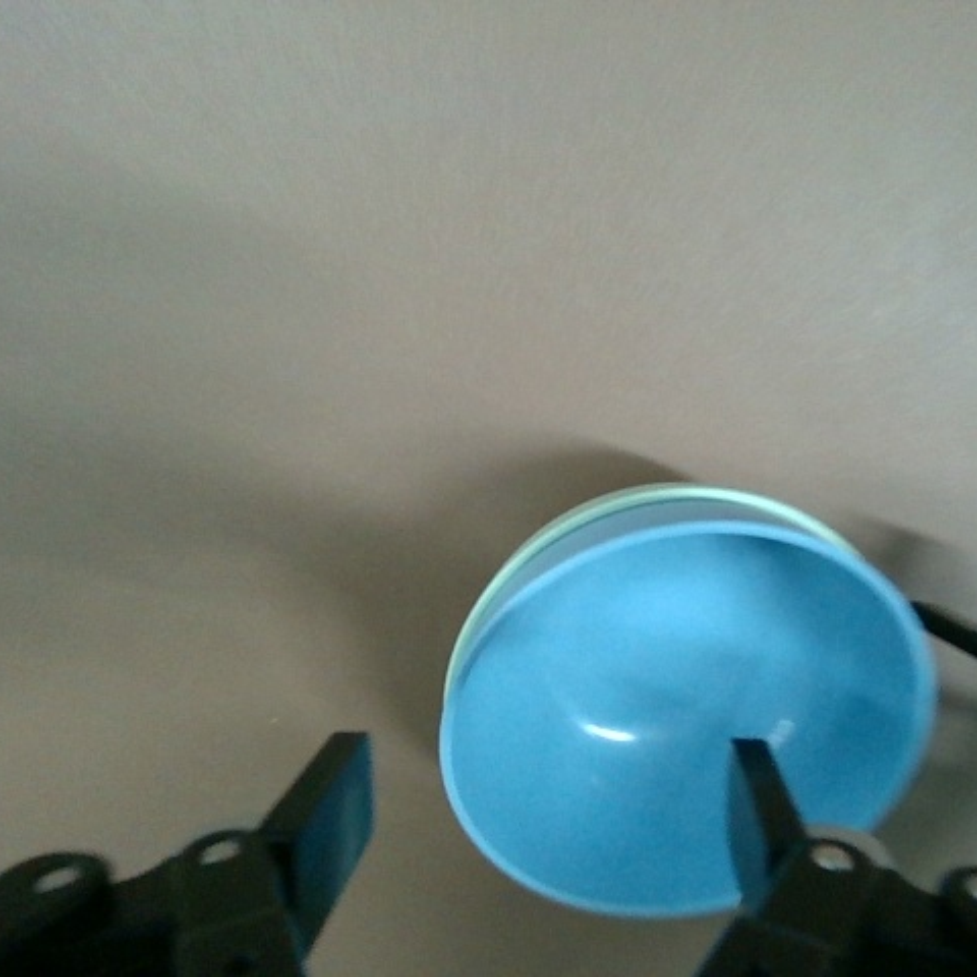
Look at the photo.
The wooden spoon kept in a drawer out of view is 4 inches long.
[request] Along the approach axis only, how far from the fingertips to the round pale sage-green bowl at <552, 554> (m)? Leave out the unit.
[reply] 0.029
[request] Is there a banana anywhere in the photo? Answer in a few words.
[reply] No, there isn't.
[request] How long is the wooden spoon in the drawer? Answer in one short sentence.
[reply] The wooden spoon is 4 inches long.
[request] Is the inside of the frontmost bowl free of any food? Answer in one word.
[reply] Yes
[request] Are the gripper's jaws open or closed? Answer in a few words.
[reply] They are open.
